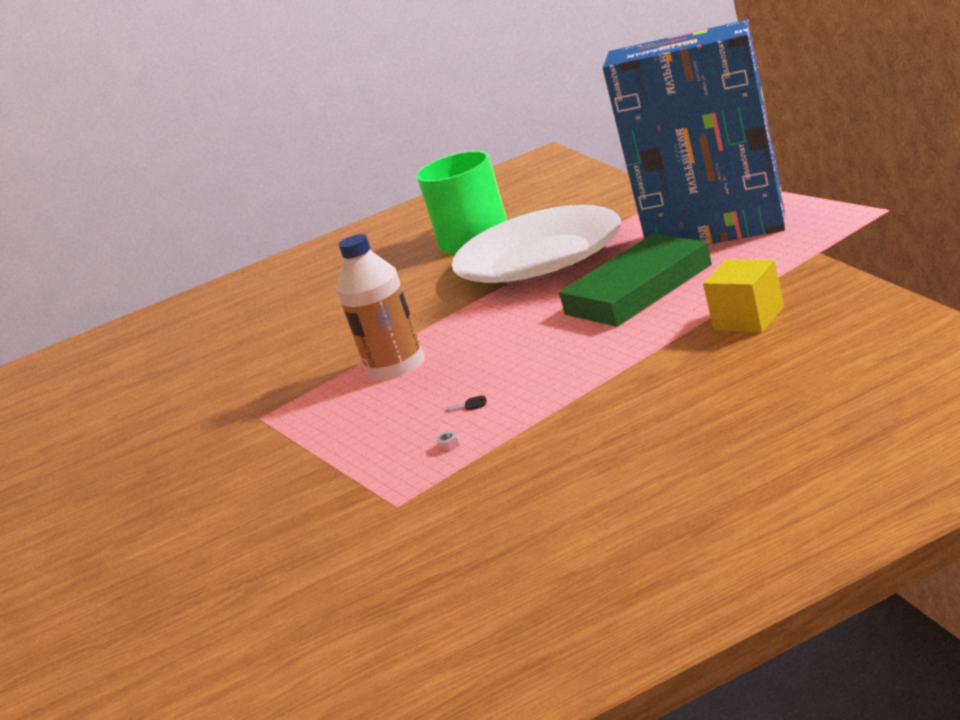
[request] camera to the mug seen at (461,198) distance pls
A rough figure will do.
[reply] approx. 1.6 m
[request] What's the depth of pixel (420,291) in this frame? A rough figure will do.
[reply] approx. 1.6 m
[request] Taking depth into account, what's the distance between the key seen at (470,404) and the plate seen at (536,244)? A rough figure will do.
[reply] approx. 0.4 m
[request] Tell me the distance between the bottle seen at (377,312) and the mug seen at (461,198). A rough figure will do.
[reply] approx. 0.3 m
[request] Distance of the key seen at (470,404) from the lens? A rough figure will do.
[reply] approx. 1.3 m
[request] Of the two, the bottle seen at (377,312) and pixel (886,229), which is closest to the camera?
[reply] the bottle seen at (377,312)
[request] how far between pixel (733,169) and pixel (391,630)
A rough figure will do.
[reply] approx. 0.7 m
